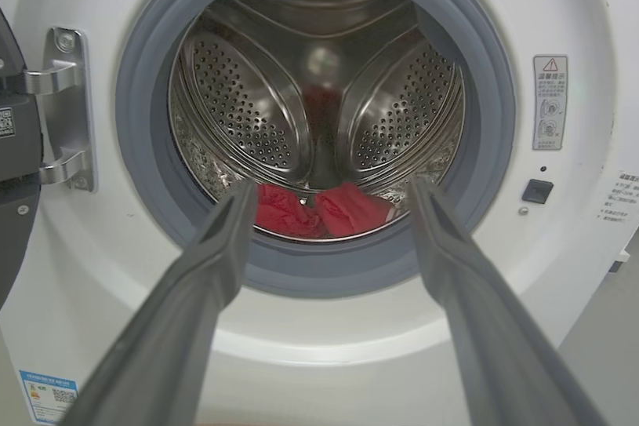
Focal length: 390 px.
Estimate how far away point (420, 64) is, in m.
0.709
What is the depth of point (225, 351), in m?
0.428
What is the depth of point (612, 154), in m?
0.322
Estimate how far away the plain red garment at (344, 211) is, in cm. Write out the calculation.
Physical size: about 9.6 cm
Edge pixels: (321, 220), (380, 198)
Size in the image = sqrt((380 - 321)^2 + (220 - 198)^2) = 63 px
Depth = focal length * physical size / size in the image = 390 * 9.6 / 63 = 59.4 cm
